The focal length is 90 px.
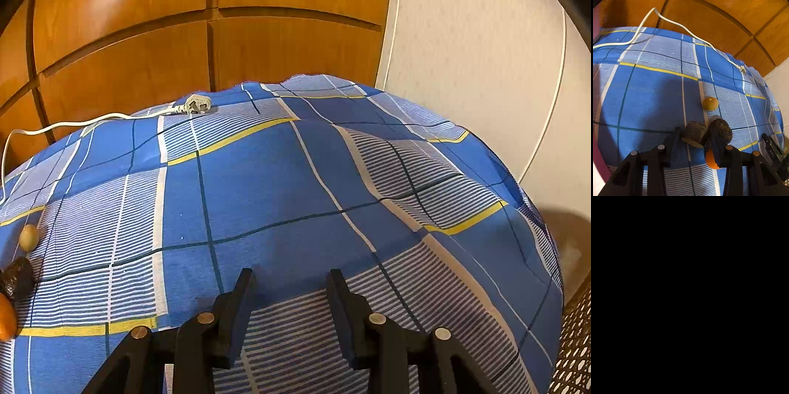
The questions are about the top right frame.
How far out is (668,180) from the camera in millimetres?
79

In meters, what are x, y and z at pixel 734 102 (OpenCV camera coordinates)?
(0.112, 0.010, 0.218)

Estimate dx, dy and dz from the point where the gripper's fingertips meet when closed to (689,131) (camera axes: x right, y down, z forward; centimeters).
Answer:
(-0.7, -0.5, -2.4)

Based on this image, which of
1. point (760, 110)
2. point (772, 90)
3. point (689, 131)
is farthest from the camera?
point (772, 90)

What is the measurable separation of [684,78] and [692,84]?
0.062 feet

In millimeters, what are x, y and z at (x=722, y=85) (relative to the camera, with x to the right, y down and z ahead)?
(79, -34, 227)

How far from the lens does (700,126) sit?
105 mm

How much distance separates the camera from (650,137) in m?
0.10

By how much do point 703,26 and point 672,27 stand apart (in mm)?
115

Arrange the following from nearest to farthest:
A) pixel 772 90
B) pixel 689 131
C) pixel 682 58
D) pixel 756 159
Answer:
pixel 756 159 → pixel 689 131 → pixel 682 58 → pixel 772 90

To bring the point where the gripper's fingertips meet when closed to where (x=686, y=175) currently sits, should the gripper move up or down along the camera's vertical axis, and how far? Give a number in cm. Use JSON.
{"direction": "down", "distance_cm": 5.9}

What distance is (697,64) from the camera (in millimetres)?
221

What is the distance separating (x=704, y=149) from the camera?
124 mm

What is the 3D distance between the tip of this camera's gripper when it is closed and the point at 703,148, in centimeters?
3.5

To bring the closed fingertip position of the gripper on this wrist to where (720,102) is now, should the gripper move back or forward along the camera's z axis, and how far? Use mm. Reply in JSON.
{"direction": "forward", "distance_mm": 64}

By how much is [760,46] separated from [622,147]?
619 mm

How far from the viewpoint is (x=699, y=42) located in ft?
0.90

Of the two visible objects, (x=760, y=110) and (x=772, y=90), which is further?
(x=772, y=90)

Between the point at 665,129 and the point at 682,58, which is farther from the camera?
the point at 682,58

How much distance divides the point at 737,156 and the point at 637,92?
145 millimetres

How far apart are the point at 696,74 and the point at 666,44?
0.12 meters

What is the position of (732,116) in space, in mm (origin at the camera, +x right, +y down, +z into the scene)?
(92, 40, 189)

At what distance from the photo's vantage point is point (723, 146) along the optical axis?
0.238 feet

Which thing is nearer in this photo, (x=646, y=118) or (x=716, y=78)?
(x=646, y=118)

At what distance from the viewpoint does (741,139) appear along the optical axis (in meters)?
0.17

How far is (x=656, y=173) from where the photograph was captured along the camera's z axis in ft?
0.14

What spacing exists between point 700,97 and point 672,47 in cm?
15.6
